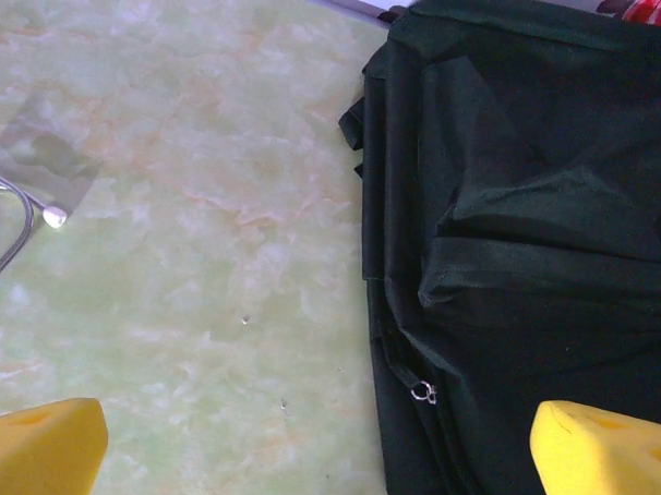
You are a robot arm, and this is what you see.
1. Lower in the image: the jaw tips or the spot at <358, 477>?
The spot at <358, 477> is lower in the image.
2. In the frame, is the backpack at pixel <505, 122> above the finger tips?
Yes.
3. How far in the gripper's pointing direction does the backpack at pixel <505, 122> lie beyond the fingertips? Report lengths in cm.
The backpack at pixel <505, 122>: 22.7 cm.
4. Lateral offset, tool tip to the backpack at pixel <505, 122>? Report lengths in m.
Looks like 0.123 m to the right.
